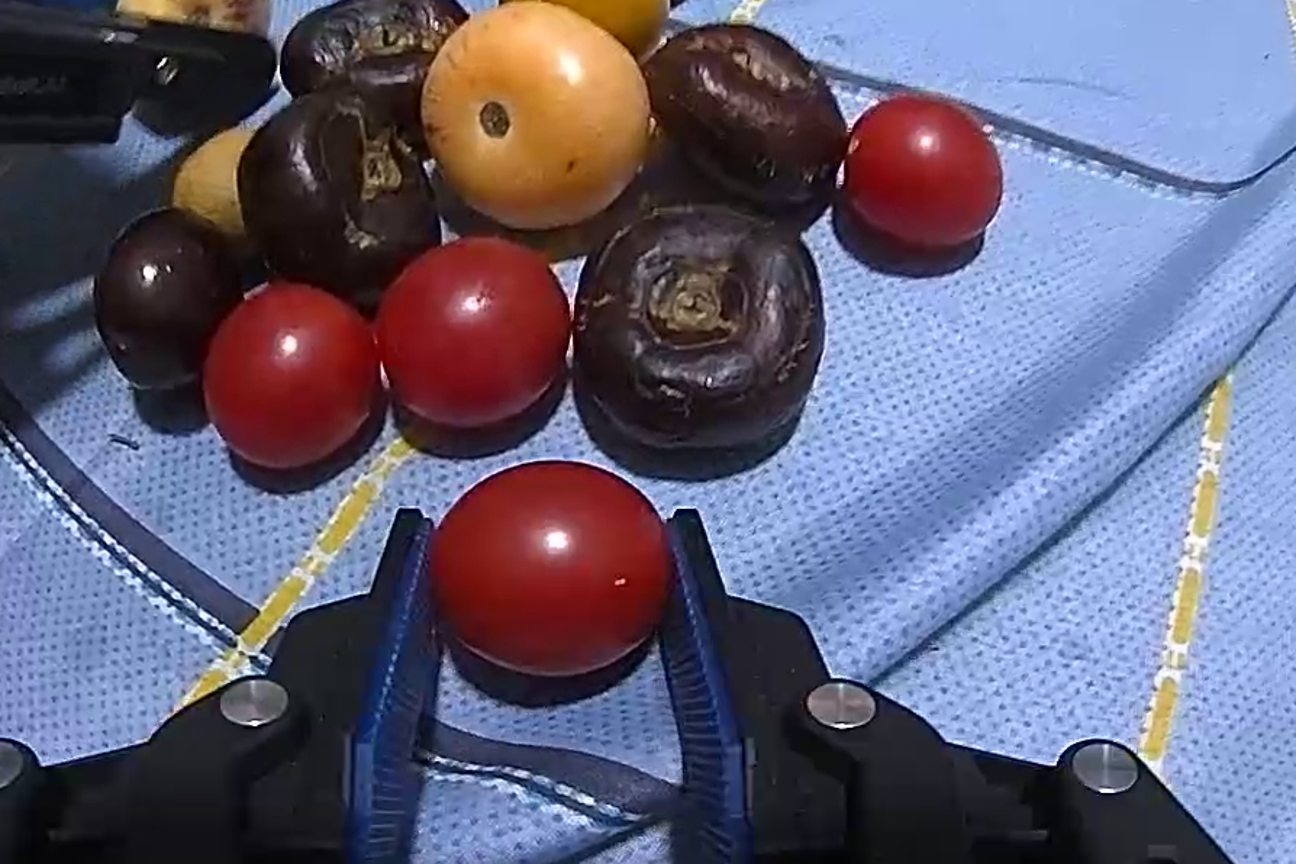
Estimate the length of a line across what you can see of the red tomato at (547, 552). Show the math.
Real span ≈ 2.8 cm
Edges: (530, 463), (572, 675)
Span in the image = √((572 - 530)² + (675 - 463)²) = 216 px
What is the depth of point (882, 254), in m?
0.165
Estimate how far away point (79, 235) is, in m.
0.195
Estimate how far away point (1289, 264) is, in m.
0.130
